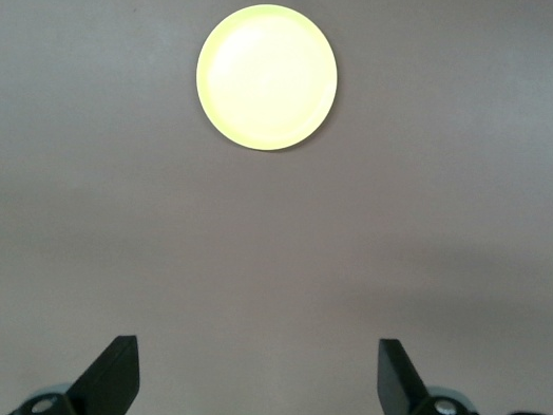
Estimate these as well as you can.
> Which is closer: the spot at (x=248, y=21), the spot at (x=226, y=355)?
spot at (x=248, y=21)
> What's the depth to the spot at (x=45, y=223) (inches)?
24.3
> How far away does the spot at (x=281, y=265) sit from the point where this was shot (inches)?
23.5
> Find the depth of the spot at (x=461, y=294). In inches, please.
22.7
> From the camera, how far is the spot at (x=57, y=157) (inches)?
23.5
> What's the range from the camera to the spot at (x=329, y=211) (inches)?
22.7
